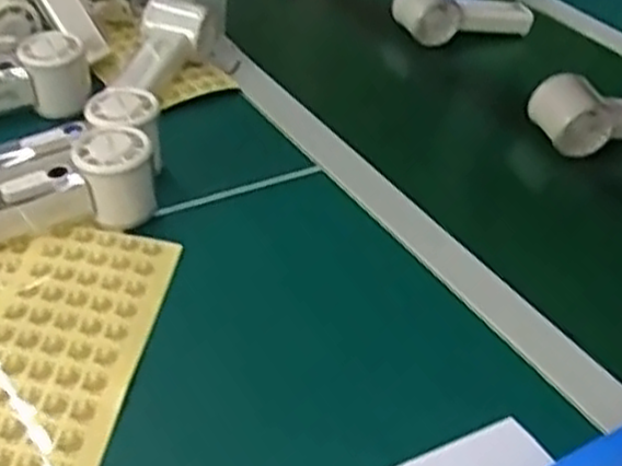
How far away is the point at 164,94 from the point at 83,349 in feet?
1.069

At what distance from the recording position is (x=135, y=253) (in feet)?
1.928

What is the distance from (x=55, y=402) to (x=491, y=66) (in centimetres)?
70.1

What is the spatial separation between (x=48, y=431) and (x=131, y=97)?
0.916 ft

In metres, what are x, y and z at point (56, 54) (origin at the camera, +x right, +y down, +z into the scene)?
(-0.217, -0.153, 0.690)

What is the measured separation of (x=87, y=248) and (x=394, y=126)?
0.527 meters

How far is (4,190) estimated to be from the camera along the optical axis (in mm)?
562

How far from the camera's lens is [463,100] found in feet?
3.306

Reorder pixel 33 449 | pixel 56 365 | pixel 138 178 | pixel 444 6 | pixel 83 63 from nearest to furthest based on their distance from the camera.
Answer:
1. pixel 33 449
2. pixel 56 365
3. pixel 138 178
4. pixel 83 63
5. pixel 444 6

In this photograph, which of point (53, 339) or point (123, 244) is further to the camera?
point (123, 244)

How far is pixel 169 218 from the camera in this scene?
2.083 ft

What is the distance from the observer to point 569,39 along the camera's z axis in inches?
38.42

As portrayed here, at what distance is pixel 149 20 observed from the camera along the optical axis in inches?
30.60

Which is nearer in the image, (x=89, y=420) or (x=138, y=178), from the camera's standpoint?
(x=89, y=420)

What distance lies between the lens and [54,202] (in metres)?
0.581

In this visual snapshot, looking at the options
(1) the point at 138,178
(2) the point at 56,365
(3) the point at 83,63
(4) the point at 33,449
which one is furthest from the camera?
(3) the point at 83,63

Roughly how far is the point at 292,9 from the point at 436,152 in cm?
33.4

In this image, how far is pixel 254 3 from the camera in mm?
1174

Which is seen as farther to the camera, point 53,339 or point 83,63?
point 83,63

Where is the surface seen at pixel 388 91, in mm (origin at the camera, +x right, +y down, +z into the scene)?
(93, -172, 1015)

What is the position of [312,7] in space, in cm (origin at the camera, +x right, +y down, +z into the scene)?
(0.1, -32.8, 120.9)

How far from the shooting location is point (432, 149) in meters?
1.026

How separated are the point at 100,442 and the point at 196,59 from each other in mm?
444
